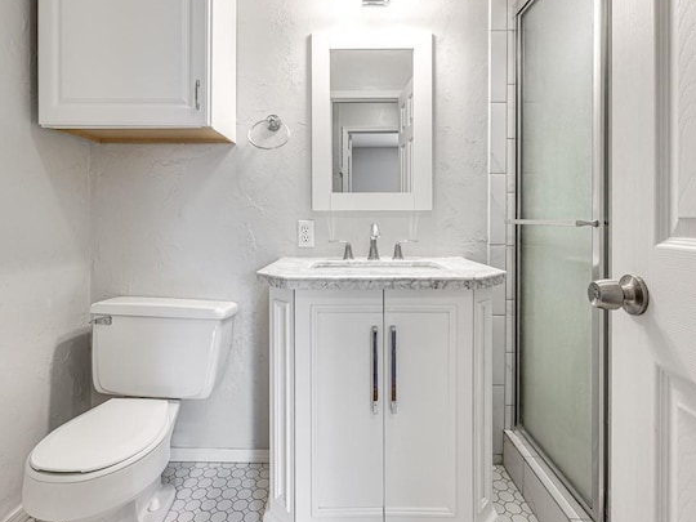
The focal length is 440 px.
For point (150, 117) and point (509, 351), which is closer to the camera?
point (150, 117)

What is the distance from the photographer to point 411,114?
1.82m

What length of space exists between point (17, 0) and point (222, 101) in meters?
0.72

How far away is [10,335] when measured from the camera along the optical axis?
141 cm

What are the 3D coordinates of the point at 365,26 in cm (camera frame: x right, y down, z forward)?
(7, -97, 182)

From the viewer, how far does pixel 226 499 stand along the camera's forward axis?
161 centimetres

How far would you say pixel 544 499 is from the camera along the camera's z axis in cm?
148

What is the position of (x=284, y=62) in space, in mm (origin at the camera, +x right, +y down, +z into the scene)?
(-269, -829, 1815)

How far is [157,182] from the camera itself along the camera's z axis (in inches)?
71.6

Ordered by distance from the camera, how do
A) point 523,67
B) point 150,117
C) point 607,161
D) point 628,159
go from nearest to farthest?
point 628,159 < point 607,161 < point 150,117 < point 523,67

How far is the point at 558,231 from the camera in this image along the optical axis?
151 centimetres

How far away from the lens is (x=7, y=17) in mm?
1373

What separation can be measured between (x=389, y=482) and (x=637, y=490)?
81cm

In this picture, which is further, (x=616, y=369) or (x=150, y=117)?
(x=150, y=117)

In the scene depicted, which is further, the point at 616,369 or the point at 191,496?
the point at 191,496

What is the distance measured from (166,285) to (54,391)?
0.57m

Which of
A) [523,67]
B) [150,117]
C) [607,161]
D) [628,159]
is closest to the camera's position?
[628,159]

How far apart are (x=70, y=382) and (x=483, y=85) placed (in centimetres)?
208

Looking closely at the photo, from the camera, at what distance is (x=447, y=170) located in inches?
73.1

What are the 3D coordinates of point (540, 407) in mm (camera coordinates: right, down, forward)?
(719, 551, 1675)

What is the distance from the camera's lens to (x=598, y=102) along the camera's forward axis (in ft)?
4.14

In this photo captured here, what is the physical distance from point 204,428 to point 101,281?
2.55 feet

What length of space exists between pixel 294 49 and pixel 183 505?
5.99 feet
